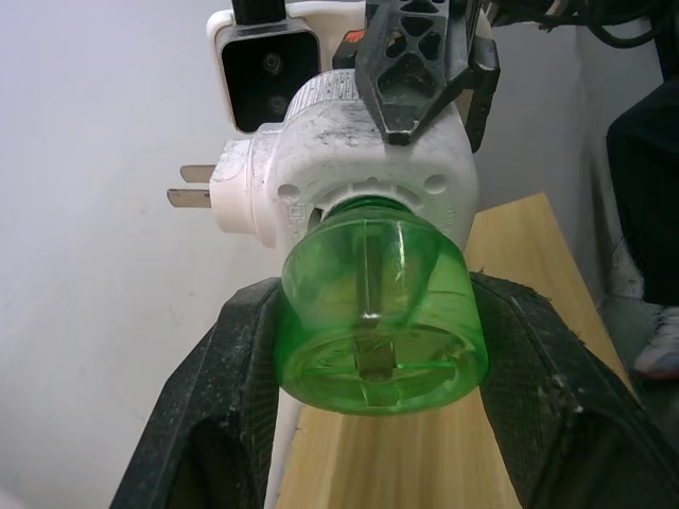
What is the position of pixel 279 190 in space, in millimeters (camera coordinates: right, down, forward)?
(-15, -15, 102)

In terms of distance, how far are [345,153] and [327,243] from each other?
0.077 feet

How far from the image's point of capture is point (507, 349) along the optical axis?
7.4cm

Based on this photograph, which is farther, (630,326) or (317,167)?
(630,326)

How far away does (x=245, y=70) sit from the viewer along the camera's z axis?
0.156 metres

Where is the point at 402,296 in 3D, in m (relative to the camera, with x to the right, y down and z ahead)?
(0.011, 0.008, 0.077)

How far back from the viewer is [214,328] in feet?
0.239

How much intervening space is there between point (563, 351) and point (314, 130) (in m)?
0.069

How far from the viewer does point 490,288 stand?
0.084 meters

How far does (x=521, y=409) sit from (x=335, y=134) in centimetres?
6.7

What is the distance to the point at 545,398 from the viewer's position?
0.205ft

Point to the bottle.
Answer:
(373,329)

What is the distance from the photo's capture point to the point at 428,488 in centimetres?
32.0

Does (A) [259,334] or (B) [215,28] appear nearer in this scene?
(A) [259,334]

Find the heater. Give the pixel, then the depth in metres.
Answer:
[360,159], 0.096 metres

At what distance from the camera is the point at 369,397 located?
0.296 ft

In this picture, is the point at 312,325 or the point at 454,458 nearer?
the point at 312,325

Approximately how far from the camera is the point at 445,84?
10.5cm
